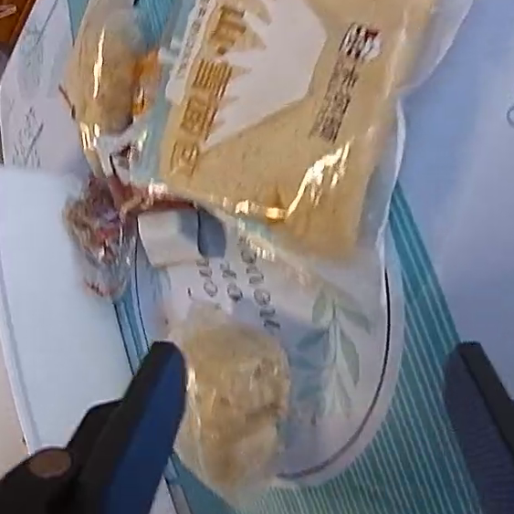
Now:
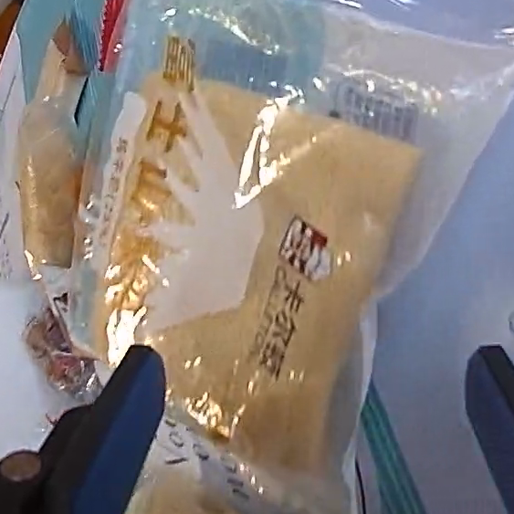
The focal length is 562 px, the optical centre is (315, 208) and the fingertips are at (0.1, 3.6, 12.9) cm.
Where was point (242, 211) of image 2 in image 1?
[307, 31]
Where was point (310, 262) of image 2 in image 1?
[364, 49]
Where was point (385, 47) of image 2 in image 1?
out of view
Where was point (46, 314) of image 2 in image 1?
[89, 190]
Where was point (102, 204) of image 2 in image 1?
[183, 44]
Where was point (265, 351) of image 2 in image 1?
[324, 124]
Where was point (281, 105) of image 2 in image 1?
out of view
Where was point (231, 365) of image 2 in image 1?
[291, 148]
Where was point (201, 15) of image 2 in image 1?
out of view
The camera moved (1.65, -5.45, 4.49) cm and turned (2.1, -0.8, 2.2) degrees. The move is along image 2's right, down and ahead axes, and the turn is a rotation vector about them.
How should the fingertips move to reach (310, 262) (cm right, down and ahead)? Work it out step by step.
In image 1: (364, 49)
Lens distortion: small
Without the rotation = (364, 49) rotated by (-2.1, 0.8, -2.2) degrees = (366, 69)
Disparity in y = 69 - 262 = -193 px
Pixels from centre = 69 - 208 = -139 px
Depth = (focal length × move down - pixels from centre × move ahead) / disparity = (562 × (-5.45) - (-139) × 4.49) / (-193) = (-3062.9 - (-624.11)) / (-193) = -2438.79 / (-193) = 12.6 cm
Right of the camera = (x - centre x) × depth / focal length = (310 - 315) × 12.6 / 562 = -0.1 cm
Down from the camera = (y - centre y) × depth / focal length = (262 - 208) × 12.6 / 562 = 1.2 cm
Offset = (right, down, depth) - fingertips = (-0.1, 1.2, 12.6) - (0.1, 3.6, 12.9) = (-0.2, -2.4, -0.3) cm
Between the fingers? no
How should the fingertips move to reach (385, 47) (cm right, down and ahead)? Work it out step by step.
In image 1: out of view, so can't triangulate
Depth by eye ≈ 12.0 cm
Right of the camera ≈ 1.6 cm
Down from the camera ≈ -3.6 cm
Offset = (right, down, depth) - fingertips = (1.6, -3.6, 12.0) - (0.1, 3.6, 12.9) = (1.5, -7.2, -0.9) cm
Between the fingers? no
